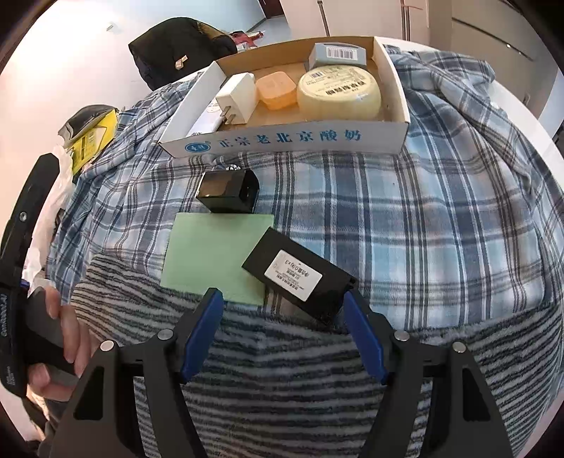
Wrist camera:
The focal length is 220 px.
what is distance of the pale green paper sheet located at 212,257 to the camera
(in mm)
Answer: 165 mm.
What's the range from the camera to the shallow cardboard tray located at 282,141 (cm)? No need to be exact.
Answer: 17 cm.
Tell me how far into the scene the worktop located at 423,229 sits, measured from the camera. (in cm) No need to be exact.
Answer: 13 cm.
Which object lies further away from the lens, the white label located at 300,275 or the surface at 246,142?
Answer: The surface at 246,142.
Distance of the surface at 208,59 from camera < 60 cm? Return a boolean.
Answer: False
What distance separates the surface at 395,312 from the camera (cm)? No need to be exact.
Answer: 12 cm.
